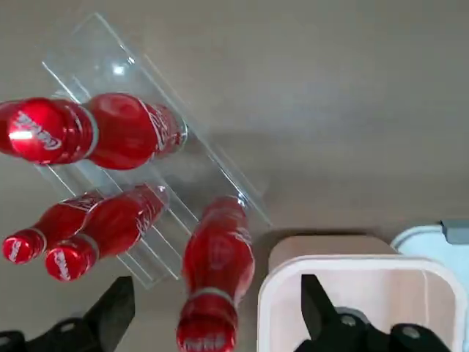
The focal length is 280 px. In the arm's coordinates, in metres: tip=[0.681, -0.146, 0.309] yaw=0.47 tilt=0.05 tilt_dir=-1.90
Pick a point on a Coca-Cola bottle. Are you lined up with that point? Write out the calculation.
Coca-Cola bottle: at (216, 272)
Where the gripper would land: (219, 276)
Offset right in the picture ≈ -0.002 m
Offset up in the picture ≈ 0.001 m
Picture right, in the arm's axes = (cos(yaw), sin(yaw)) = (cos(0.47), sin(0.47)) = (0.892, 0.453)
Picture up, in the arm's axes = (-sin(yaw), cos(yaw)) = (-0.453, 0.892)
Move = offset right * picture right + offset up * picture up = -0.002 * (0.892, 0.453) + 0.001 * (-0.453, 0.892) = (-0.002, 0.000) m
New position = tip + move = (0.681, -0.146) + (-0.002, 0.000) = (0.679, -0.146) m
Length of the move = sqrt((-0.002)^2 + 0.000^2) = 0.002 m
Lined up (within 0.02 m)? 0.002 < 0.02, so yes
